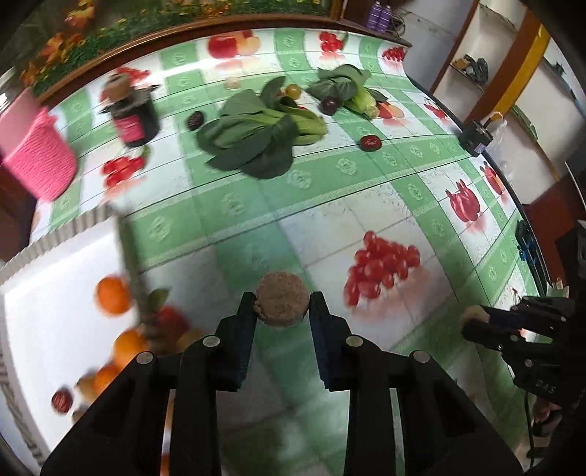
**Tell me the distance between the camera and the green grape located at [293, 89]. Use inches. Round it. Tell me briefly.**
10 inches, roughly.

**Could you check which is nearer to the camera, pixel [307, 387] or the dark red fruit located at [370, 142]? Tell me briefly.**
Pixel [307, 387], it seems.

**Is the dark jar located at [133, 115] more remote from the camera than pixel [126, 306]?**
Yes.

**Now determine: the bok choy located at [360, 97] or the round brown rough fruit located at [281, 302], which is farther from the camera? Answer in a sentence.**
It's the bok choy.

